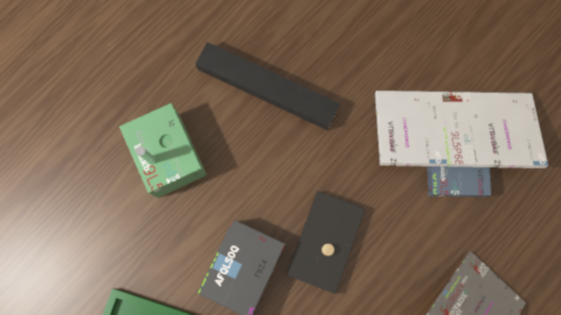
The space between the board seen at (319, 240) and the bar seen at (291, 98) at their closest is 7.1 cm.
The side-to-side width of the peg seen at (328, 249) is 1.2 cm.
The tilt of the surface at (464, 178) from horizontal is 0 degrees.
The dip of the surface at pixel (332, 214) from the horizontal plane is 0 degrees.
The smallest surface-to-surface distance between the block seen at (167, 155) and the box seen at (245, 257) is 6.0 cm.
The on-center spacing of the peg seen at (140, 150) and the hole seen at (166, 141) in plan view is 2.4 cm.
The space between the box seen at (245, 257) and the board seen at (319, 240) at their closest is 1.2 cm.
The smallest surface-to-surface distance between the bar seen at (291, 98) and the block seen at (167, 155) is 5.6 cm.
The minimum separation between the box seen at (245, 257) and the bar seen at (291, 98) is 13.5 cm.
